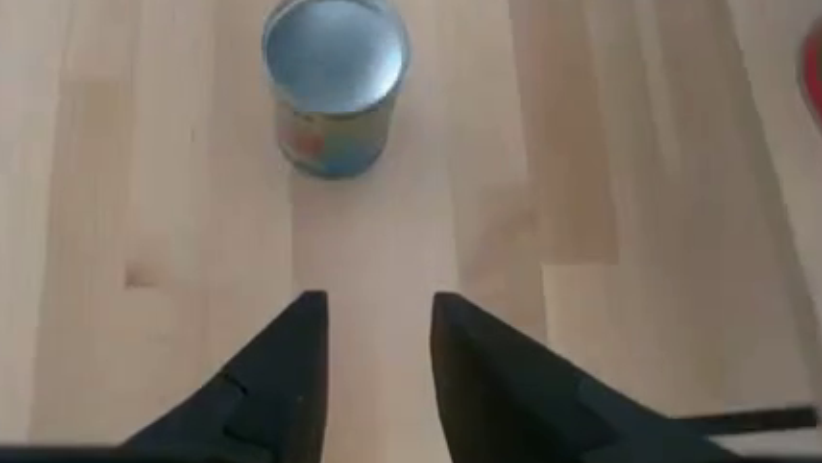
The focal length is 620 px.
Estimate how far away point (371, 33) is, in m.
0.281
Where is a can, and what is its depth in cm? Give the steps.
Pixel: (335, 41)
Edge pixels: (269, 79), (402, 79)
Size in the image = 402 - 269 = 133 px
Real size: about 5.9 cm
Distance = focal length * real size / size in the image = 620 * 5.9 / 133 = 27.5 cm
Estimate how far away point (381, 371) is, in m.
0.339
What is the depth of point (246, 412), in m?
0.062
